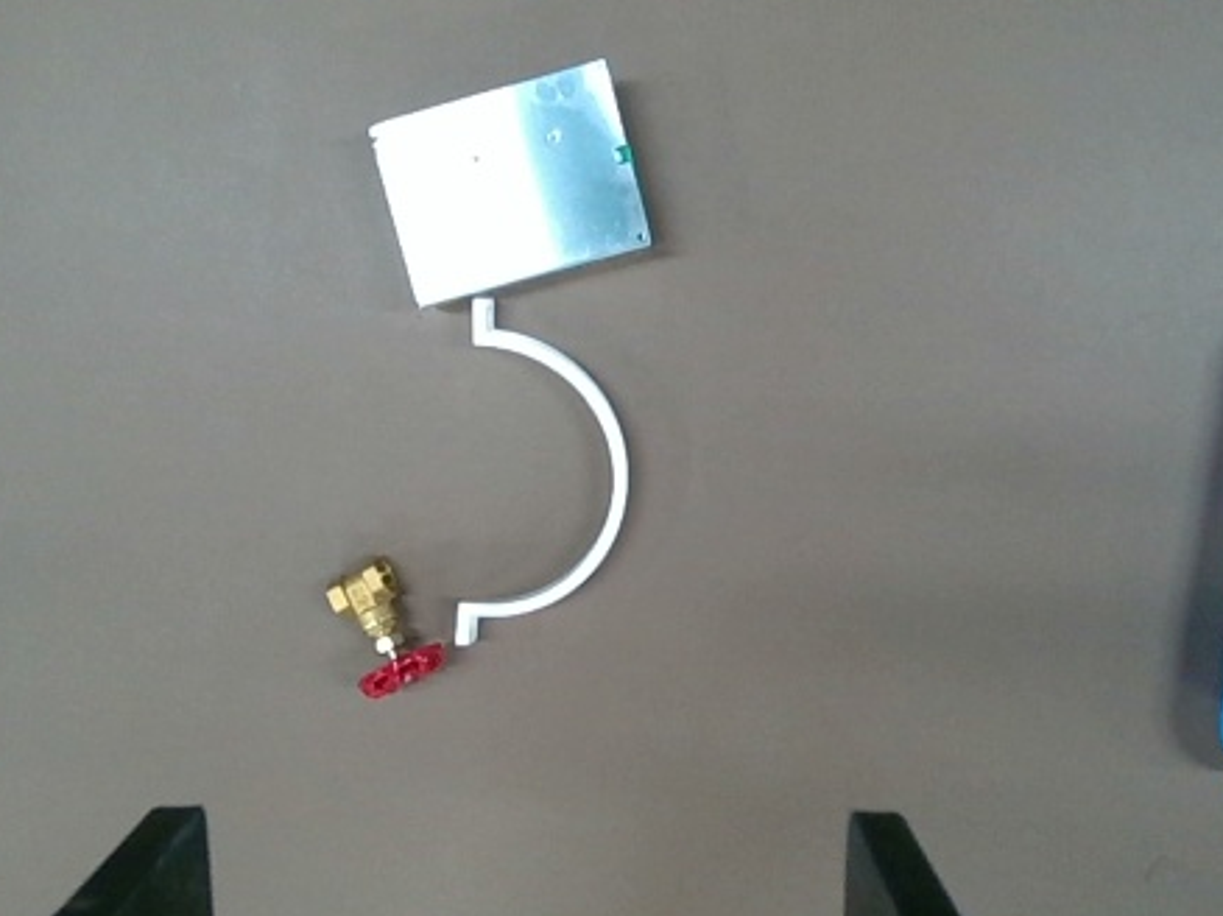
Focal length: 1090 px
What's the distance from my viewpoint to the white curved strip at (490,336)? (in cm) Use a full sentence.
From the viewpoint of this photo, the white curved strip at (490,336) is 60.0 centimeters away.
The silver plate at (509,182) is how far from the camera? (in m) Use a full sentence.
The silver plate at (509,182) is at a depth of 0.571 meters.
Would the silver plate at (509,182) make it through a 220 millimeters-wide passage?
Yes.
